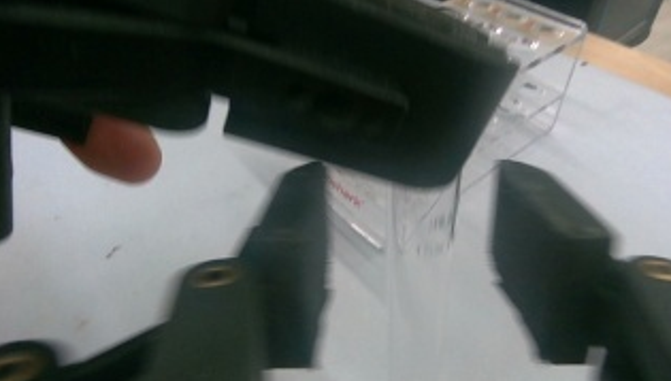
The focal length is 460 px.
Query: What depth does the camera see the point at 26,254 at, in meters?
Result: 0.243 m or so.
Query: What depth does the camera see the point at 92,316 at, in meters?
Result: 0.215 m or so.
Query: What depth does the camera see the point at 557,282 at, in meters?
Result: 0.087 m or so.
